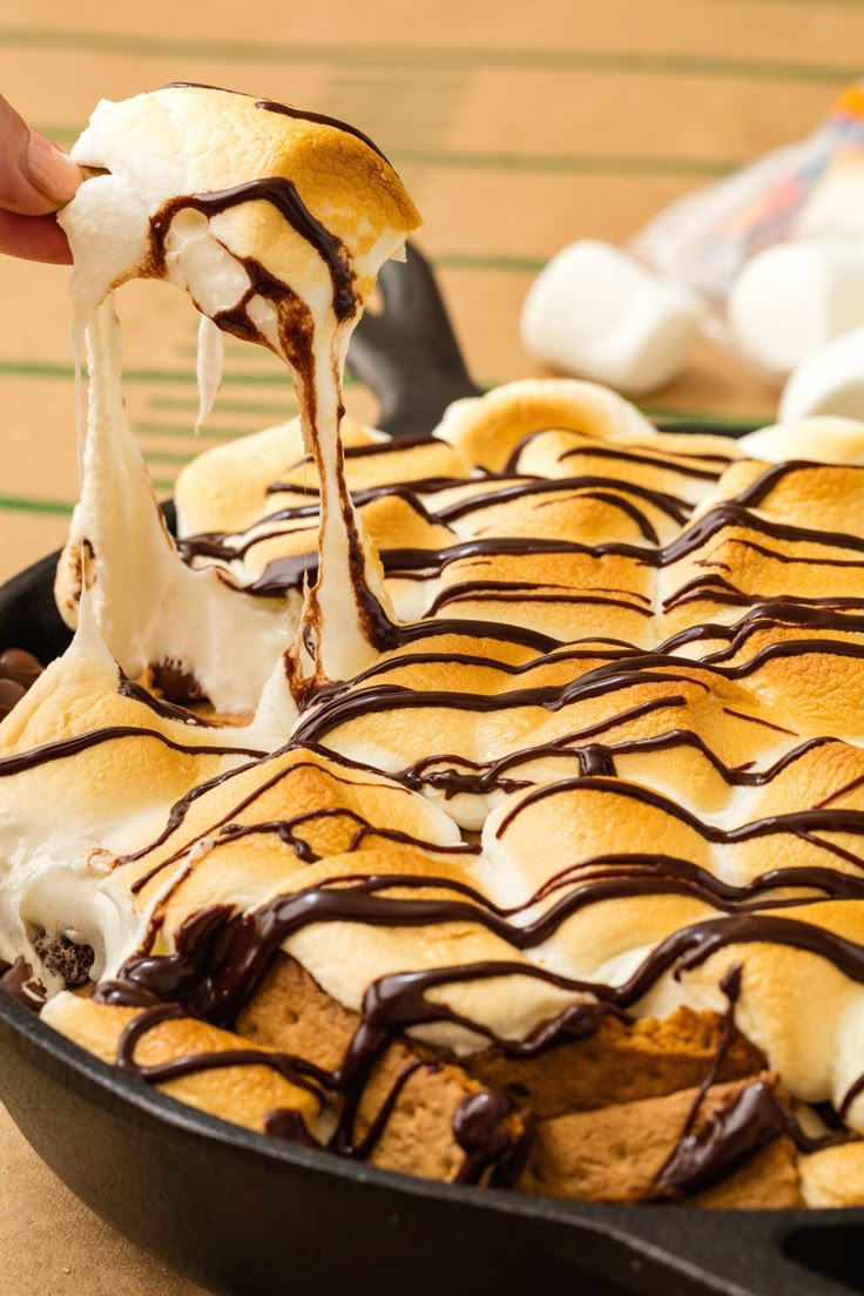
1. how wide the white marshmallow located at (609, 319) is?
29 mm
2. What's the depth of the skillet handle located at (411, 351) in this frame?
501 mm
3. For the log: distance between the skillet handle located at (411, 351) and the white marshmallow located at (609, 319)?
91 mm
